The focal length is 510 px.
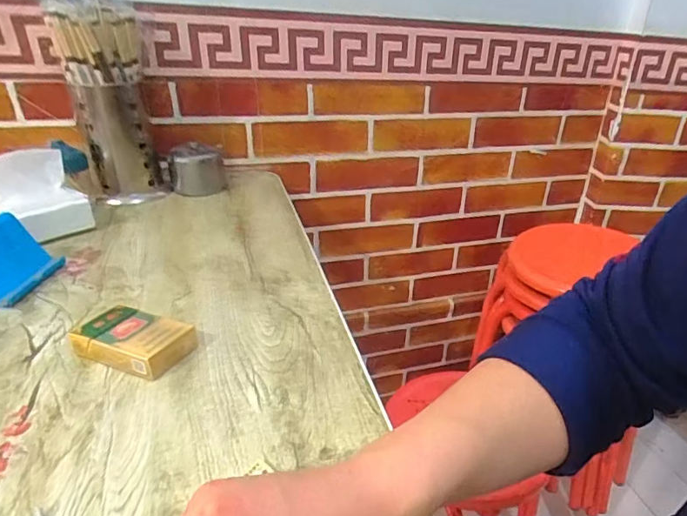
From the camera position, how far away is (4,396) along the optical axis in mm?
427

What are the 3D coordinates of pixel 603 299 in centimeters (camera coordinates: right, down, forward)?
(18.1, 2.9, 33.4)

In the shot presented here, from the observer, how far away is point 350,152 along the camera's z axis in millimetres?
1007

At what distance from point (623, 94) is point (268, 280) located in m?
0.891

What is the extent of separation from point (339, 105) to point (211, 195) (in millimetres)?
286

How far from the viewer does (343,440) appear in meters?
0.371

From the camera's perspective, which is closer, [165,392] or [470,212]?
[165,392]

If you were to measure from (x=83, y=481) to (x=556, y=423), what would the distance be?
0.315 metres

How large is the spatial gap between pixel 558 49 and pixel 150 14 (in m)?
0.733

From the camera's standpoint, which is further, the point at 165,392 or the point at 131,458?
the point at 165,392

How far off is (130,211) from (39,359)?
36.3 cm

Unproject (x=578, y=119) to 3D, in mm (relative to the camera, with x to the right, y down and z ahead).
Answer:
(521, -302, 1107)

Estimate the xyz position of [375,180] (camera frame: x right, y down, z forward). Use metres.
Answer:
(0.069, -0.150, 1.046)

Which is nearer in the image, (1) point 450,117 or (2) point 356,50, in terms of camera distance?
(2) point 356,50

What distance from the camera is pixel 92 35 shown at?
2.306 ft

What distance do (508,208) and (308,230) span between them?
47.5 cm

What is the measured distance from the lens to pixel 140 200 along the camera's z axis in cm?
82.4

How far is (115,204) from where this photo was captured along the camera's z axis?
0.811 meters

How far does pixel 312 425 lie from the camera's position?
385 millimetres

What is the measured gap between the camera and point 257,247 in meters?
0.664

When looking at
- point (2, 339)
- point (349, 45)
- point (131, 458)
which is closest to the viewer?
point (131, 458)

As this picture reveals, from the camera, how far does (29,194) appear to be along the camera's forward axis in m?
0.683

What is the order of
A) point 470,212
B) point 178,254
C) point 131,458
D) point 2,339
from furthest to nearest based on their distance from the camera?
point 470,212
point 178,254
point 2,339
point 131,458
